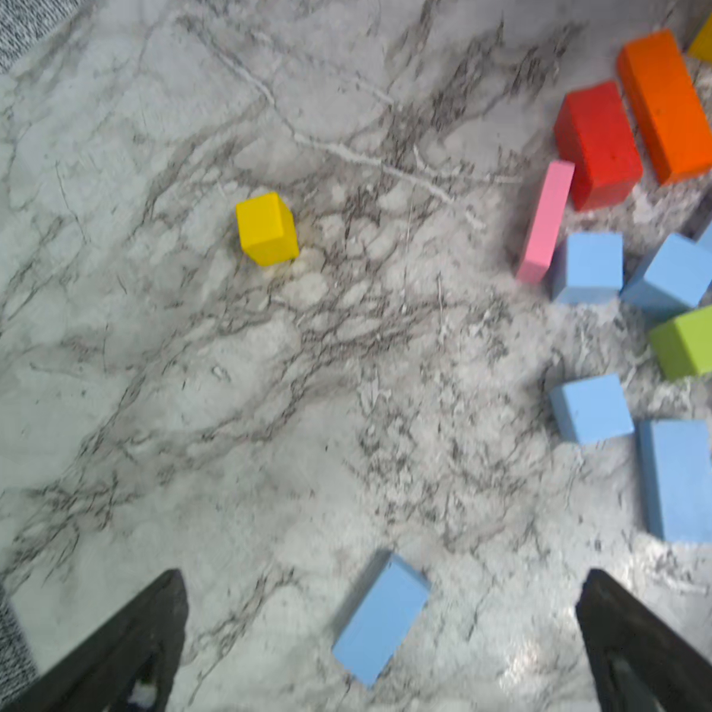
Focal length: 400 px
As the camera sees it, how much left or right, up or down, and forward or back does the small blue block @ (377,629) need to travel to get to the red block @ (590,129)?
right 122mm, up 262mm and forward 10mm
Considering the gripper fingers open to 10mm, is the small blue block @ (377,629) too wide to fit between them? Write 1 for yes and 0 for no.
1
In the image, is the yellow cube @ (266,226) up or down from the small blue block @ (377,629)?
up
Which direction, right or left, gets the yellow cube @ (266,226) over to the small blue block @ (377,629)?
right
